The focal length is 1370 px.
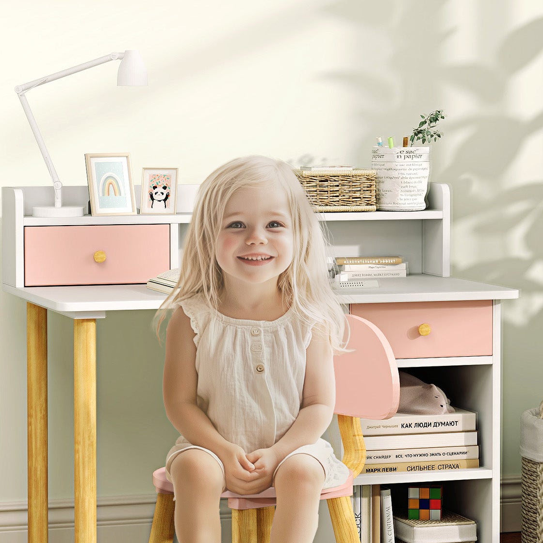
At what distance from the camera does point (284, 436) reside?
2230 millimetres

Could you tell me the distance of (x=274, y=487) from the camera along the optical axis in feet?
7.25

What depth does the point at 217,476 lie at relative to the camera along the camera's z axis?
85.2 inches

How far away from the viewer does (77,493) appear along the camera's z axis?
2.85 m

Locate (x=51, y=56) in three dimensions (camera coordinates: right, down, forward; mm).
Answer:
(-537, -524, 3324)

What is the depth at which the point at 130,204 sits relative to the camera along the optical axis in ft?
10.5

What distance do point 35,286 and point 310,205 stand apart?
3.27 ft

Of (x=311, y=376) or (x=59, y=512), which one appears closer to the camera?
(x=311, y=376)

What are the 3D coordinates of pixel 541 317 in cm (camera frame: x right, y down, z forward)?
(73, 12, 369)

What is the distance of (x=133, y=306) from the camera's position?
2822 mm

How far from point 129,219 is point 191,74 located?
1.52 ft

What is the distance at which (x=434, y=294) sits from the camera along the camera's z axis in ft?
9.79

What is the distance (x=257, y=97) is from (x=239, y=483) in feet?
4.86

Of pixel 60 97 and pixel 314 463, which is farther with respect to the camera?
pixel 60 97

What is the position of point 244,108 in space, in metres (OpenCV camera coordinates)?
(-0.07, -0.41, 3.45)

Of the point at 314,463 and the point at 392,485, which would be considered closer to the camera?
the point at 314,463

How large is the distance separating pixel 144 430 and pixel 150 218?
0.59m

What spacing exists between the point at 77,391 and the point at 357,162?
1080 mm

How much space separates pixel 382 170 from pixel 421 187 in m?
0.11

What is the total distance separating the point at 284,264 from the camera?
7.24ft

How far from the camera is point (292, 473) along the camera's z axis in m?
2.16
